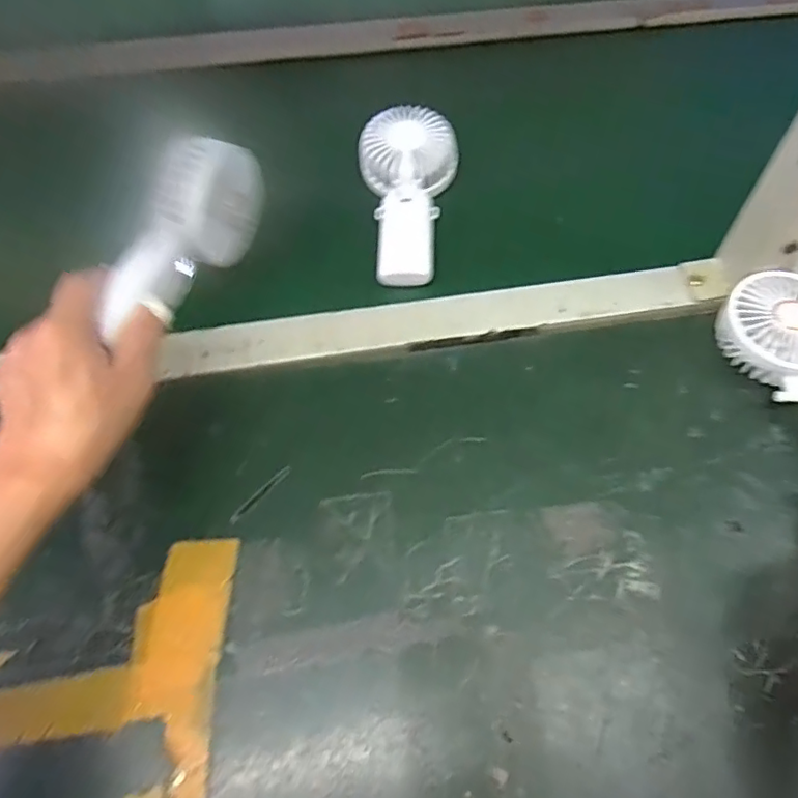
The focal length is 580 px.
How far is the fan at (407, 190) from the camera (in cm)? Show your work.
Edge pixels: (400, 104), (426, 285)
Real span ≈ 16.5 cm
Span in pixels = √((426 - 400)² + (285 - 104)²) = 183 px
Distance = focal length · real span / span in pixels = 580 · 16.5 / 183 = 52.3 cm
